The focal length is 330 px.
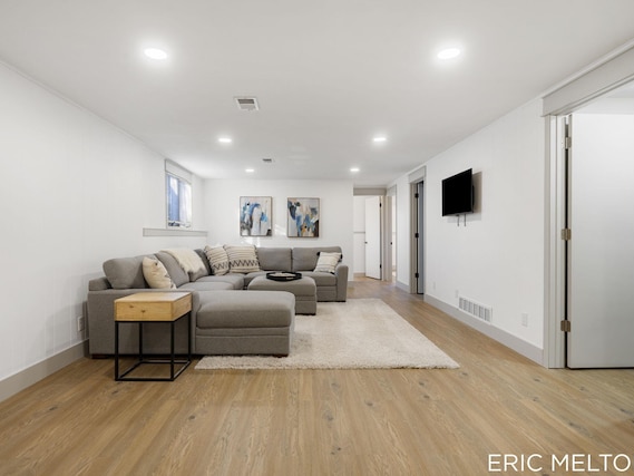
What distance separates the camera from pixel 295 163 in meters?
5.46

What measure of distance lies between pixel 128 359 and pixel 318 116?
9.59 feet

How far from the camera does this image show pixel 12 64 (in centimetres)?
224

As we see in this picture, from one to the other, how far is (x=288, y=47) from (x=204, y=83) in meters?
0.84

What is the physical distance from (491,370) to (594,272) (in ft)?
3.88

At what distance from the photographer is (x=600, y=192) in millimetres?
2879

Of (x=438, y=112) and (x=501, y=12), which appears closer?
(x=501, y=12)

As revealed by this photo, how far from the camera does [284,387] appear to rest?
7.96 ft

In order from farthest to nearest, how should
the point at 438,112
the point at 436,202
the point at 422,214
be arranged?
the point at 422,214 > the point at 436,202 > the point at 438,112

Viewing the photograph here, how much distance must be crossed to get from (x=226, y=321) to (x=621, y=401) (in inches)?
115

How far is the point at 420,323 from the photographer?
4248 millimetres

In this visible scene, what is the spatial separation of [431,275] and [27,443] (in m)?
5.13

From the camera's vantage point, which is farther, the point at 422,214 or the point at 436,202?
the point at 422,214

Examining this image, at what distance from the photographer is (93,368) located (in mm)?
2729

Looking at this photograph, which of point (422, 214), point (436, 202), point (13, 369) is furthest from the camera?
point (422, 214)

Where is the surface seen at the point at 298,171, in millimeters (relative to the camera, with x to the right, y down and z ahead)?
(-359, -1229, 6111)

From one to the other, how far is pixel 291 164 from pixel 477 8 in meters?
3.95

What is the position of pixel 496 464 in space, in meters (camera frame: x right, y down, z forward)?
(0.86, 1.09, 1.65)

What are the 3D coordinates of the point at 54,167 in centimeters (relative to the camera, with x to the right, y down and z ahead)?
(-217, -58, 266)

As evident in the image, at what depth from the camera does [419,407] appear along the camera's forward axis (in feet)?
7.14

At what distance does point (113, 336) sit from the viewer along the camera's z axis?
2.87m

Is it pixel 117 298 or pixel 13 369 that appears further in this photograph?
pixel 117 298

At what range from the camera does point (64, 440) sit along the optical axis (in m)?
1.74
